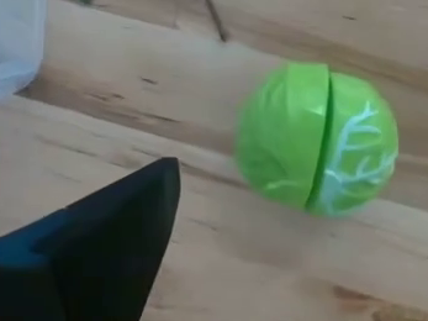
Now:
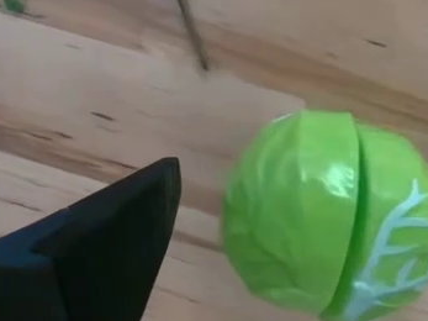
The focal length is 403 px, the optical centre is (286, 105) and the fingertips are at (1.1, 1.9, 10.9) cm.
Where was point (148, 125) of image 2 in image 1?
[181, 85]
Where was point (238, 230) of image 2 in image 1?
[246, 141]
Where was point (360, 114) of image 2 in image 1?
[339, 69]
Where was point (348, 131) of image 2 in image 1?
[322, 73]
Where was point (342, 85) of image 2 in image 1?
[324, 50]
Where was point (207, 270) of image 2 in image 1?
[225, 201]
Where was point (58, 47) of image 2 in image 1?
[116, 28]
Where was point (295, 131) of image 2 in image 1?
[285, 74]
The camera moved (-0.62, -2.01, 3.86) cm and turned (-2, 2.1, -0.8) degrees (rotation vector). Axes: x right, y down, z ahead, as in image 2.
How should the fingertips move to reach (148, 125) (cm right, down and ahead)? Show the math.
Match in image 1: (181, 85)
Lens distortion: small
Without the rotation = (181, 85) rotated by (2, -2.1, 0.8) degrees = (165, 69)
Parallax in y = 69 - 125 = -56 px
Pixels from centre = 69 - 105 = -36 px
Depth = (focal length * move down - pixels from centre * move ahead) / parallax = (403 * (-2.01) - (-36) * 3.86) / (-56) = (-810.03 - (-138.96)) / (-56) = -671.07 / (-56) = 12.0 cm
Right of the camera = (x - centre x) * depth / focal length = (148 - 286) * 12.0 / 403 = -4.1 cm
Down from the camera = (y - centre y) * depth / focal length = (125 - 105) * 12.0 / 403 = 0.6 cm
Offset = (right, down, depth) - fingertips = (-4.1, 0.6, 12.0) - (1.1, 1.9, 10.9) = (-5.2, -1.3, 1.1) cm
Between the fingers? no
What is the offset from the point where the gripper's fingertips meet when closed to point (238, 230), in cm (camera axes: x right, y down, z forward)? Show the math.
Match in image 1: (246, 141)
Lens distortion: small
Without the rotation = (246, 141) rotated by (2, -2.1, 0.8) degrees = (231, 126)
Parallax in y = 126 - 230 = -104 px
Pixels from centre = 126 - 105 = 21 px
Depth = (focal length * move down - pixels from centre * move ahead) / parallax = (403 * (-2.01) - 21 * 3.86) / (-104) = (-810.03 - 81.06) / (-104) = -891.09 / (-104) = 8.6 cm
Right of the camera = (x - centre x) * depth / focal length = (238 - 286) * 8.6 / 403 = -1.0 cm
Down from the camera = (y - centre y) * depth / focal length = (230 - 105) * 8.6 / 403 = 2.7 cm
Offset = (right, down, depth) - fingertips = (-1.0, 2.7, 8.6) - (1.1, 1.9, 10.9) = (-2.1, 0.8, -2.3) cm
Between the fingers? maybe
